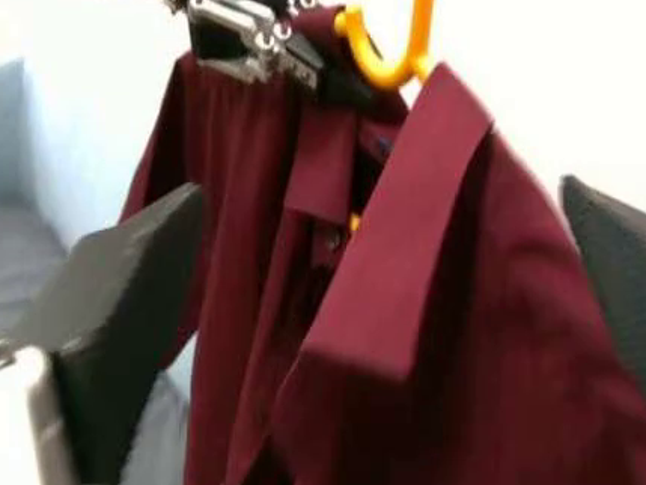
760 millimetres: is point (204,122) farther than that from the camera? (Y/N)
N

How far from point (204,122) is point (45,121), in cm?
About 101.6 centimetres

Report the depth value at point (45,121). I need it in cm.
About 118.8 centimetres

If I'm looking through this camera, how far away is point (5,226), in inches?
About 45.7 inches

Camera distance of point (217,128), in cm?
About 35.6 centimetres

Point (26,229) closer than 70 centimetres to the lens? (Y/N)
N

